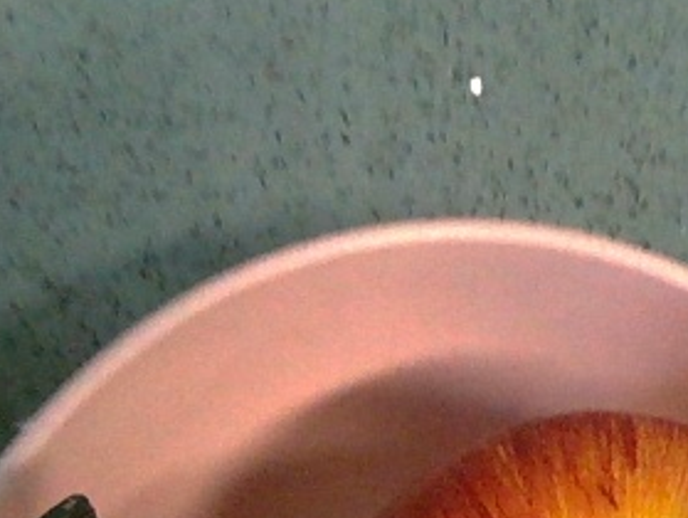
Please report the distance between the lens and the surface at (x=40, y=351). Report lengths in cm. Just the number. 18.6
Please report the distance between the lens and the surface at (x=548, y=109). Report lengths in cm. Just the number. 21.0
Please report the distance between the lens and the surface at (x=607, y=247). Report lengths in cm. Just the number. 12.7
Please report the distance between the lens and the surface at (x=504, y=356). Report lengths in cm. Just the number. 15.0
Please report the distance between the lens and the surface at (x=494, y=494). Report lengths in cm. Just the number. 10.6
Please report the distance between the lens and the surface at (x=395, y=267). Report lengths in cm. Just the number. 13.4
